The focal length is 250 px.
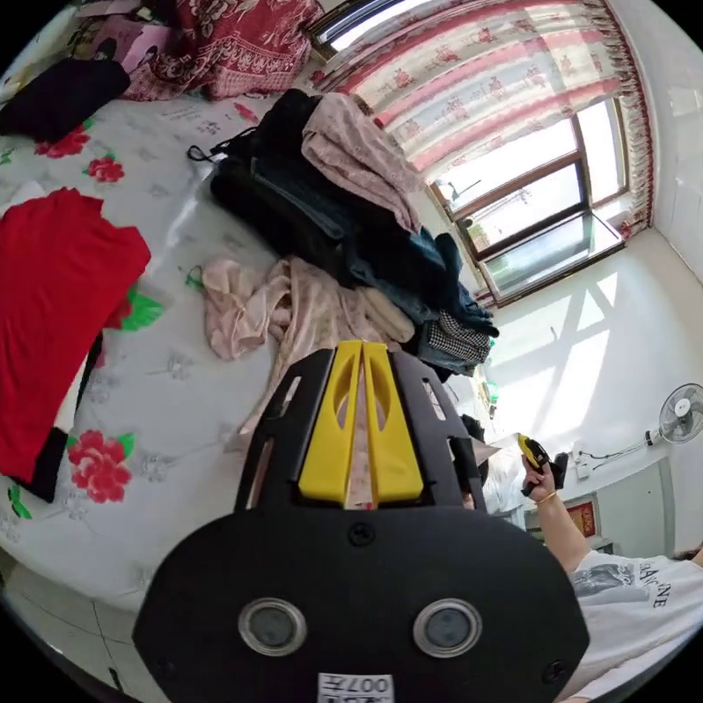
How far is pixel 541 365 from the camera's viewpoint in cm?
183.3

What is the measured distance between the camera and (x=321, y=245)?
0.59m

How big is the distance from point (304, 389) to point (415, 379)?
0.04 metres

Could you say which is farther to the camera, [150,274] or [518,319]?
[518,319]

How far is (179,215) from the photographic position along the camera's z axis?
0.35 metres

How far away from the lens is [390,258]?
58.8cm

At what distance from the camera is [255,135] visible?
1.101 ft

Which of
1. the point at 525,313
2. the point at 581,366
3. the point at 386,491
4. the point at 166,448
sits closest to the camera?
the point at 386,491

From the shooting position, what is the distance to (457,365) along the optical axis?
0.88m

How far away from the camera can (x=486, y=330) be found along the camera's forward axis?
774mm

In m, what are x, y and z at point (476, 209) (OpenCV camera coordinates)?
(1.110, -1.267, 1.817)

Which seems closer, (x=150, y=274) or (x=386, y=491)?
(x=386, y=491)

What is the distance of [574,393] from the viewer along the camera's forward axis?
1.54 meters

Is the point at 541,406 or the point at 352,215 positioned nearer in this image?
the point at 352,215

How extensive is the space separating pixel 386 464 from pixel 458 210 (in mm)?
2382

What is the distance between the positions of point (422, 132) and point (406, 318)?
53.42 inches

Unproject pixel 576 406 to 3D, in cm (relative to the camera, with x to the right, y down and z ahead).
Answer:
(185.9, 47.8, 149.5)

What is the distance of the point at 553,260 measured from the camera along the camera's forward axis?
1907mm

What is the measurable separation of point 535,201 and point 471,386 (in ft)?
6.21

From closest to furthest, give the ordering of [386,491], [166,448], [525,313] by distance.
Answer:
[386,491] → [166,448] → [525,313]

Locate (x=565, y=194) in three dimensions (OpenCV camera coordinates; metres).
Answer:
(2.061, -1.511, 1.520)

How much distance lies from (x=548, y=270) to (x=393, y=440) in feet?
9.18

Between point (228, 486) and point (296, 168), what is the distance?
55.0cm
